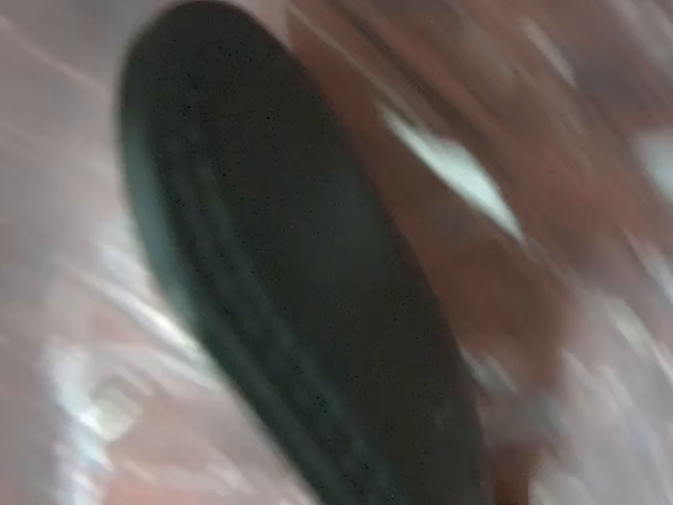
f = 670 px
- If I'm looking through this camera, how far away is the spot at pixel (580, 393)?
A) 13 cm
B) 29 cm
C) 9 cm
D) 19 cm
- C) 9 cm
- What's the distance to the spot at pixel (570, 442) from the camera position?
A) 19 cm
B) 4 cm
C) 9 cm
D) 41 cm
- C) 9 cm
- What is the distance between the camera and the spot at pixel (669, 378)?
A) 2 cm
B) 8 cm
C) 15 cm
D) 5 cm
- B) 8 cm
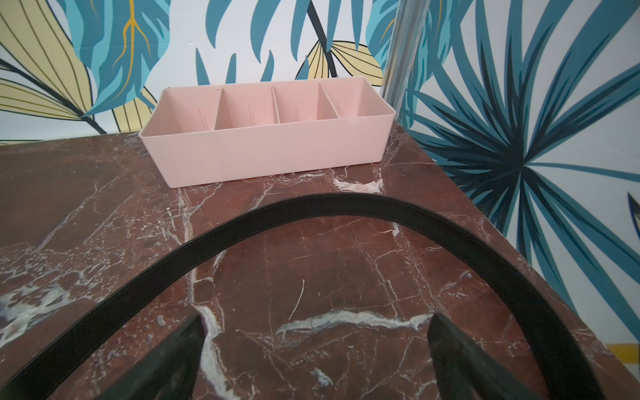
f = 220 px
- If I'm looking through this camera, how far away is the spot at pixel (155, 333)?
A) 2 cm
B) 18 cm
C) 4 cm
D) 8 cm
- B) 18 cm
- What's the distance to the spot at pixel (516, 67) from the camera position?
A) 46 cm
B) 86 cm
C) 14 cm
D) 25 cm
- D) 25 cm
- What is the distance between the camera and the spot at pixel (434, 118)?
A) 38 cm
B) 13 cm
C) 66 cm
D) 22 cm
- A) 38 cm
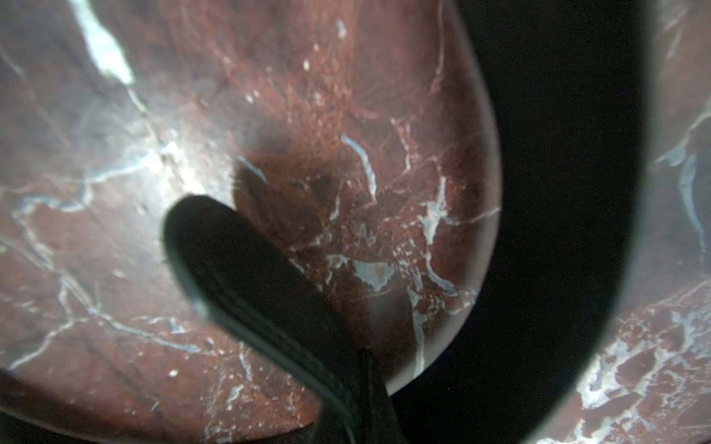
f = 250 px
- If I'm looking through this camera, how far away is the spot at pixel (349, 262)?
A) 8 cm
B) 12 cm
C) 3 cm
D) 5 cm
- A) 8 cm
- What's the distance to the spot at pixel (157, 29) from the camera position?
A) 7 cm
B) 5 cm
- B) 5 cm
- What is the distance between the camera and the spot at pixel (173, 361)?
A) 17 cm
B) 35 cm
C) 4 cm
D) 9 cm
- D) 9 cm
